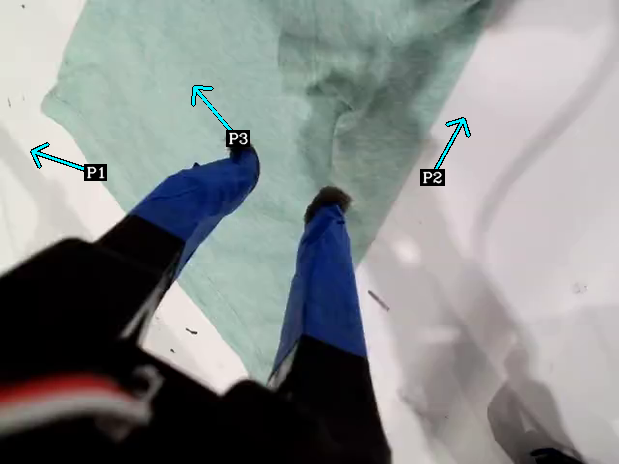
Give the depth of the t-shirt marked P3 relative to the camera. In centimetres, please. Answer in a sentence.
Looking through the camera, the t-shirt marked P3 is about 28.6 centimeters away.
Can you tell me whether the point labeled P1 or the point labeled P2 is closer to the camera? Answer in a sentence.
Of the point labeled P1 and the point labeled P2, the shallower in depth is the point labeled P2.
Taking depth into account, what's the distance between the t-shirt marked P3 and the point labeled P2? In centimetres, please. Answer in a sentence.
The distance separating the t-shirt marked P3 and the point labeled P2 is roughly 15.9 centimeters.
